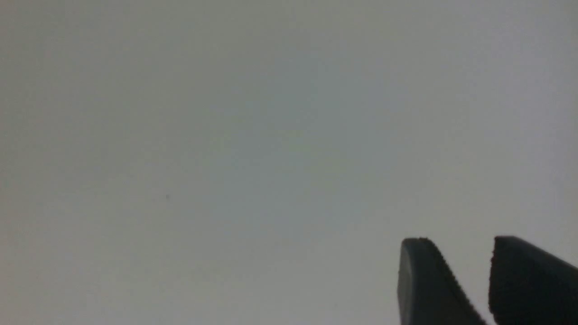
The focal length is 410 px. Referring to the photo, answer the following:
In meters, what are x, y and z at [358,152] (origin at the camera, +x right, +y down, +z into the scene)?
(0.058, -0.016, 0.388)

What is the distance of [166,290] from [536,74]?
0.408 meters

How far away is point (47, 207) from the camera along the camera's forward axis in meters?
0.366

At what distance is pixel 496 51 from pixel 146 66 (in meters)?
0.329

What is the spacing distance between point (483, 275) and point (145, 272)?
1.049 ft

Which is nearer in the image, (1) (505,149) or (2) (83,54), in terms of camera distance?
(2) (83,54)

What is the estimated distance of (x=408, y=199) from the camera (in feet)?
1.289

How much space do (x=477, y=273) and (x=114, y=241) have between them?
343mm

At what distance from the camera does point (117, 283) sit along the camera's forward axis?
1.225 feet

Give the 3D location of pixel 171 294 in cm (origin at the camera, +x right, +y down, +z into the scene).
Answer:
(-11.6, 11.4, 37.7)

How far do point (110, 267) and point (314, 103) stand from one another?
9.42 inches

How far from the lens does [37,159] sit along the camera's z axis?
0.363 meters

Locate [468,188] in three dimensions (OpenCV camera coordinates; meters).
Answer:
(0.165, 0.018, 0.398)

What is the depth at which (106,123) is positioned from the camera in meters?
0.367

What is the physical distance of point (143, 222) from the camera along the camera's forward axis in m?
0.373

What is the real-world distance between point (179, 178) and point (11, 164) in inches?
5.70

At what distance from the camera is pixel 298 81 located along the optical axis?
380mm

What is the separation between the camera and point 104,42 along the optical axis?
0.364 m

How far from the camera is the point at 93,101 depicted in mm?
365
